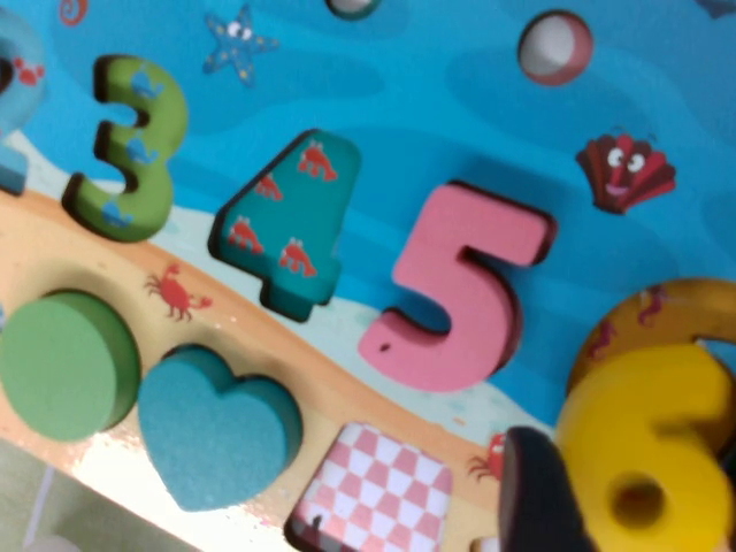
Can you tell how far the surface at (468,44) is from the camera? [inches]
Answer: Looks like 4.9 in.
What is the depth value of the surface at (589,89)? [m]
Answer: Estimated at 0.120 m.
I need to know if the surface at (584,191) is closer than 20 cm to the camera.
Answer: yes
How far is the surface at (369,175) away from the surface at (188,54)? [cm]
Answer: approx 4.6 cm
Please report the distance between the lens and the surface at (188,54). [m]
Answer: 0.143 m, roughly.
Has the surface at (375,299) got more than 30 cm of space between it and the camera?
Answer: no
